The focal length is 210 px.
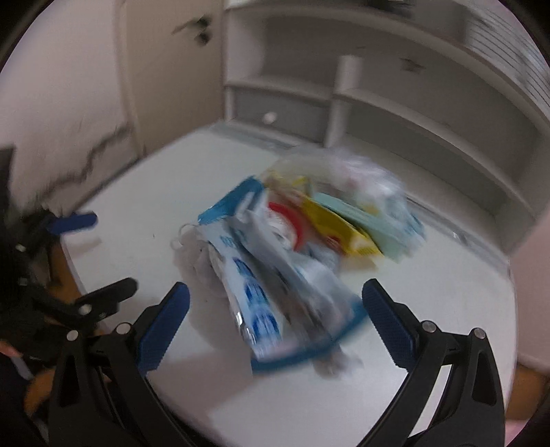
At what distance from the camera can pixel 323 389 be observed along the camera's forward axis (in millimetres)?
144

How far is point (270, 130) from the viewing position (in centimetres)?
43.5

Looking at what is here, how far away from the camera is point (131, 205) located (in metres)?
0.27

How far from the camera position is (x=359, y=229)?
193 mm

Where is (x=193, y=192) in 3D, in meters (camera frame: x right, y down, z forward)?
(-0.124, -0.051, 0.297)

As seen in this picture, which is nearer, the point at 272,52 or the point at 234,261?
the point at 234,261

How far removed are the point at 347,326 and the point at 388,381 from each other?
115 mm

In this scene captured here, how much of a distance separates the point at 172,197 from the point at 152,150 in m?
1.20

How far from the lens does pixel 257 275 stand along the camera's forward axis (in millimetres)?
147

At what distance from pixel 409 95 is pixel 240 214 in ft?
1.46

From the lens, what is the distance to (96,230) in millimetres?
234

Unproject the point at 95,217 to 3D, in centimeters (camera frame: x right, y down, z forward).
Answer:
(-19.5, -0.9, 16.7)

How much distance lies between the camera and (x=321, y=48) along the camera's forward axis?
35.2 cm

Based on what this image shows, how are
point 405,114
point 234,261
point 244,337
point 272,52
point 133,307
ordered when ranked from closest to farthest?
1. point 244,337
2. point 234,261
3. point 133,307
4. point 405,114
5. point 272,52

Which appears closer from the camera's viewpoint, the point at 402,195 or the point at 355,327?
the point at 355,327

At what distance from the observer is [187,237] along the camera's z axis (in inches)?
9.55

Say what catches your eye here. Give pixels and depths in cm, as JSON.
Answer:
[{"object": "blue-and-white wrapper", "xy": [251, 289], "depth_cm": 13.2}]

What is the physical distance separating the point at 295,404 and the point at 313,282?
12.1 centimetres
